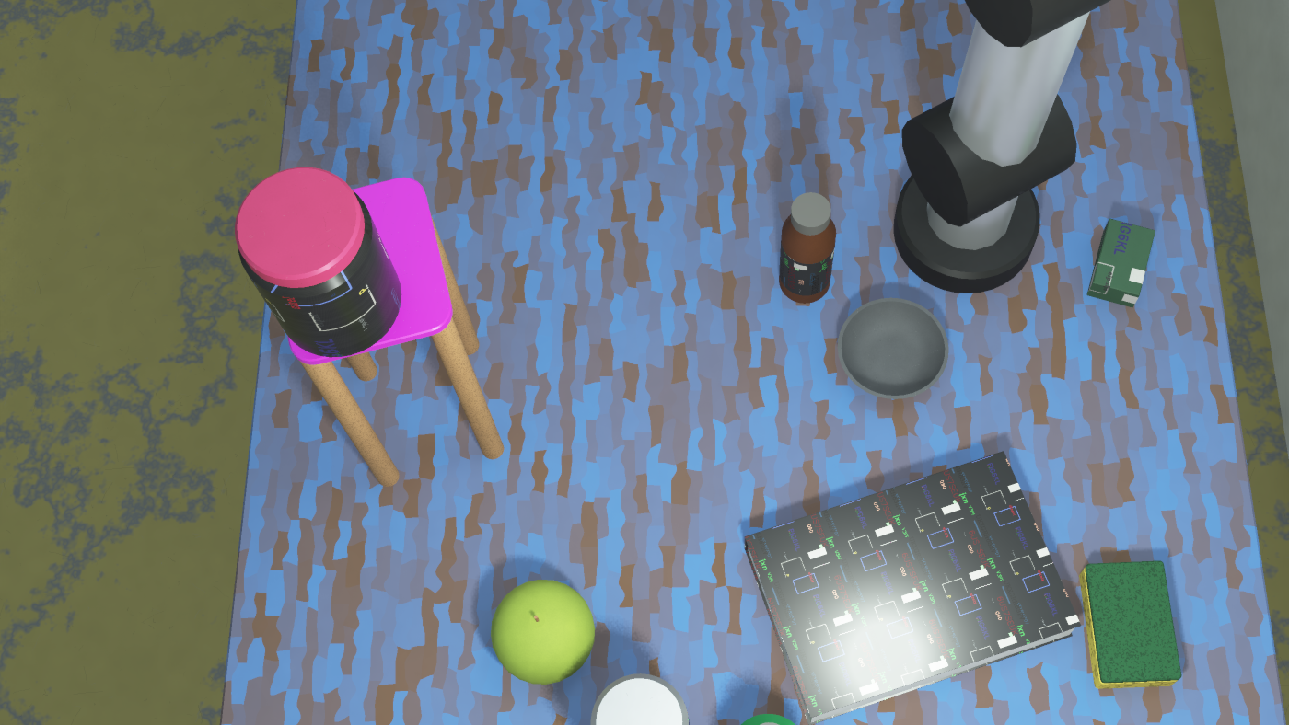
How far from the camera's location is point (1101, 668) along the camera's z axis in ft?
3.791

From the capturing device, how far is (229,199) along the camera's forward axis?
2233mm

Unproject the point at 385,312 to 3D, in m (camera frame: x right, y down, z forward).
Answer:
(-0.164, -0.032, 1.005)

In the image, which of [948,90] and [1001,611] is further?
[948,90]

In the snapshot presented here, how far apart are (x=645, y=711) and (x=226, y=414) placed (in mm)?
1188

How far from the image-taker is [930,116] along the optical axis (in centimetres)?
117.0

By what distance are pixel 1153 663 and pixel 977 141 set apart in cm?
40.0

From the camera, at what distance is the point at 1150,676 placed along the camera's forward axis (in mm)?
1151

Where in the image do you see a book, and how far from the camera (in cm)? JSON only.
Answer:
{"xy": [909, 587], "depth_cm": 118.1}

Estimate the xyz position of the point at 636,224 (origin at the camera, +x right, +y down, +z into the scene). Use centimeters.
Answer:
(-0.7, -11.7, 134.8)

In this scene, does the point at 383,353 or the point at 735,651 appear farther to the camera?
the point at 383,353

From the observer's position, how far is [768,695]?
118.9 centimetres

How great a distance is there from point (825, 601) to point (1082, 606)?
19.8 cm

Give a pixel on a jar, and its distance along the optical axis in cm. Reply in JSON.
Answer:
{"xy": [318, 261], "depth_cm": 92.2}

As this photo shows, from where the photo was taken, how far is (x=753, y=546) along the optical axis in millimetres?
1199

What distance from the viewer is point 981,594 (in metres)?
1.176

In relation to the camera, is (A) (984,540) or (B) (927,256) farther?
(B) (927,256)

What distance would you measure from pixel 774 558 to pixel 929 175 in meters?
0.312

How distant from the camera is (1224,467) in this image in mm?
1238
